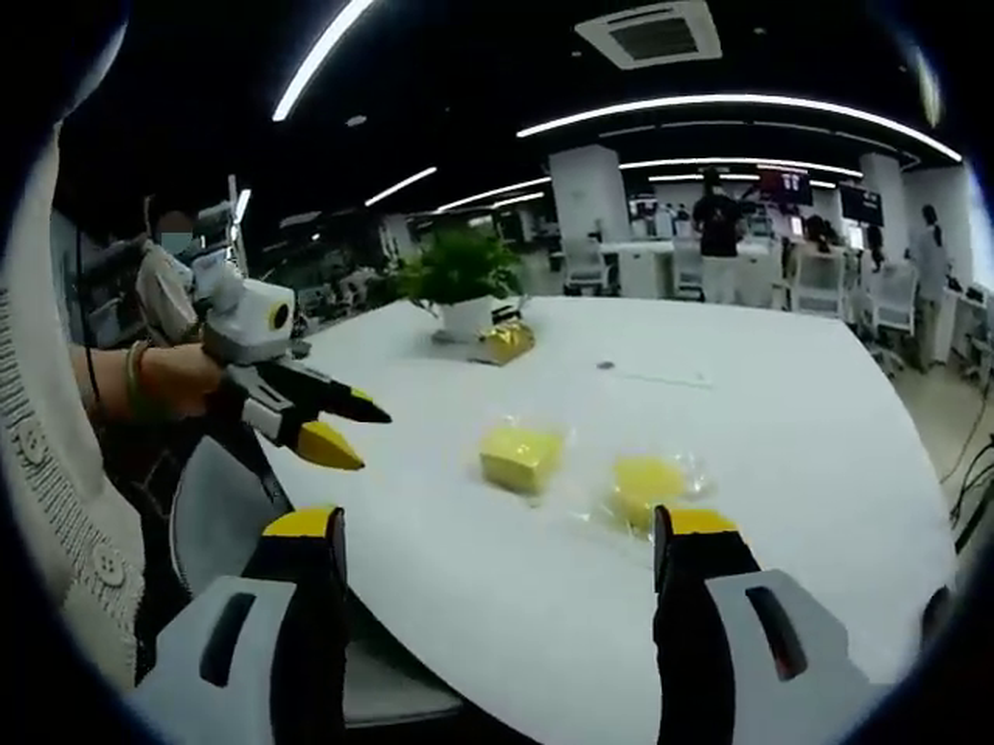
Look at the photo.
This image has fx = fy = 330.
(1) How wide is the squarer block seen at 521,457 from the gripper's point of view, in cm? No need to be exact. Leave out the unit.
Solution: 9
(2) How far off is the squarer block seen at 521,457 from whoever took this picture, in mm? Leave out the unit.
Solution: 386
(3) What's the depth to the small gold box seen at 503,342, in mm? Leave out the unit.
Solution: 770
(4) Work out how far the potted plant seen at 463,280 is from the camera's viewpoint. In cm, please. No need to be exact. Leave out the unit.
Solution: 86
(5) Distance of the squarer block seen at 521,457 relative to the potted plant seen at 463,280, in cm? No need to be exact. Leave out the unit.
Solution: 60
